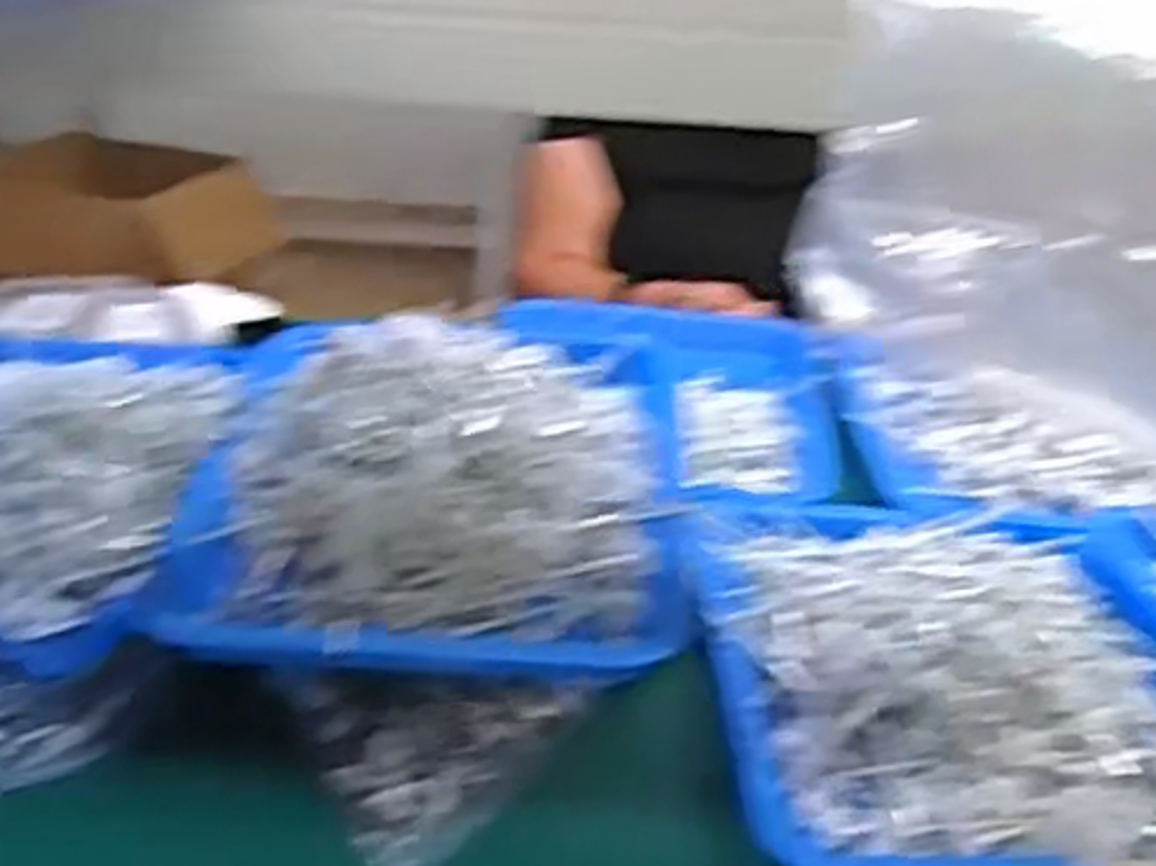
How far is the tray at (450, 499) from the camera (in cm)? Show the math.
Opposite edges: (152, 613), (686, 613)
Physical size ≈ 27.7 cm
Size in pixels = 686 − 152 = 534 px
Focal length ≈ 1520 px
Depth = focal length × physical size ÷ size in pixels = 1520 × 27.7 ÷ 534 = 78.8 cm
